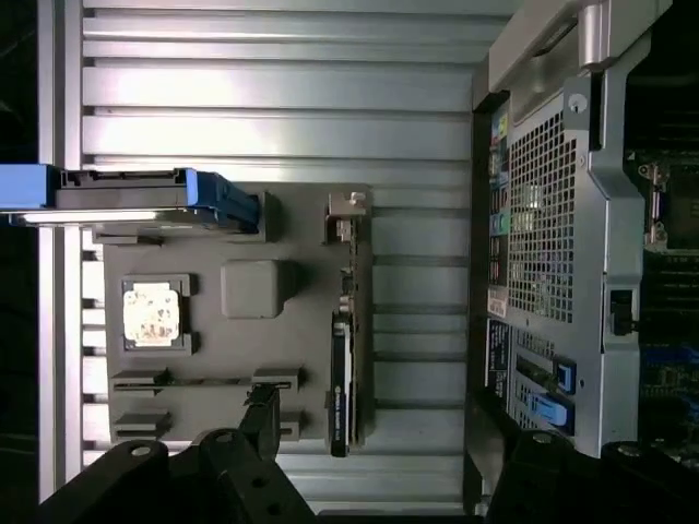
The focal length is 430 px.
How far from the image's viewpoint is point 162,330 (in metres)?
0.330

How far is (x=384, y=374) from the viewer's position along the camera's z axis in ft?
1.161

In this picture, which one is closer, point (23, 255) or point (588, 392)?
point (588, 392)

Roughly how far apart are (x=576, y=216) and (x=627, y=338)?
6.1 centimetres

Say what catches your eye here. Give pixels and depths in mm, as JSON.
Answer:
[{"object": "gpu", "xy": [342, 349], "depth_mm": 272}]

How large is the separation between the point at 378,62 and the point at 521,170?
152mm

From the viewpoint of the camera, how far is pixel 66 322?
0.353 m

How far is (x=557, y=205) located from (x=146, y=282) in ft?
0.952

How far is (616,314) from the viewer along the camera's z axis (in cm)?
18.4

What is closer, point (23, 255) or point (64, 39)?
point (64, 39)

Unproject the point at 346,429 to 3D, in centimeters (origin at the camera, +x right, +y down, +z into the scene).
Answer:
(-0.1, 10.4, 27.6)

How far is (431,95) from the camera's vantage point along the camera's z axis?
345 millimetres

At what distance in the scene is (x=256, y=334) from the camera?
0.346 meters

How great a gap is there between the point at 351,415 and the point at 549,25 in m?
0.243

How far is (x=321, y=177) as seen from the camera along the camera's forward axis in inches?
13.70

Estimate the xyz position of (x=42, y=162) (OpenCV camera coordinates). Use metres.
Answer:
(-0.251, -0.086, 0.348)

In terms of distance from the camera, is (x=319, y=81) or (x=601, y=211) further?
(x=319, y=81)

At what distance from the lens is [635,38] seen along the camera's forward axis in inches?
7.24
